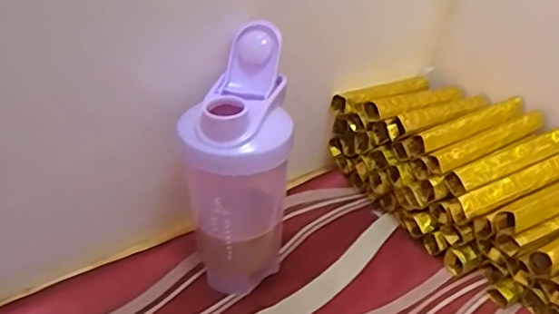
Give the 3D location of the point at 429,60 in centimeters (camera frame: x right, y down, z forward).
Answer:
(17.2, -11.1, 63.8)

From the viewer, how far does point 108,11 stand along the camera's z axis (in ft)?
1.46

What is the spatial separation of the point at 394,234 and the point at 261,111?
211 millimetres

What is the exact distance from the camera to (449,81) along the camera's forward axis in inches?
25.31

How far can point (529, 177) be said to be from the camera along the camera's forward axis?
1.604ft

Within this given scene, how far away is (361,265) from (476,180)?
4.95 inches

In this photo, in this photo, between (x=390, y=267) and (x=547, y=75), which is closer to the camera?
(x=390, y=267)

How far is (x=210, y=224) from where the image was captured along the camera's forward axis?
1.453 ft

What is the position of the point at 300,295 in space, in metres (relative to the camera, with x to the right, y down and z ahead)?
(0.018, 0.117, 0.470)

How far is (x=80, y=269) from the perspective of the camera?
0.48 m

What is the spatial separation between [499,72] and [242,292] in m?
0.38

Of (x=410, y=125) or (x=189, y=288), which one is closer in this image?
(x=189, y=288)

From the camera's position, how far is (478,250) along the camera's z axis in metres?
0.49

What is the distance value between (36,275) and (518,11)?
535 mm

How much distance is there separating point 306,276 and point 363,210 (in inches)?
4.33

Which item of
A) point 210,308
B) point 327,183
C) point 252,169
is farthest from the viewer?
point 327,183

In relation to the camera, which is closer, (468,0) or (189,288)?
(189,288)

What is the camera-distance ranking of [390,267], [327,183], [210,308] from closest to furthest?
[210,308]
[390,267]
[327,183]

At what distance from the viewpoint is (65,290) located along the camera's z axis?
45.9cm

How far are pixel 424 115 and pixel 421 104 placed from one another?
2.7cm

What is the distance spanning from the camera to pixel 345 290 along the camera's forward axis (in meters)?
0.48

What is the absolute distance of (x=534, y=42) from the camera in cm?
60.0

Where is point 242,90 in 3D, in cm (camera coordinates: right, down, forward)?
(-2.9, -5.2, 43.3)
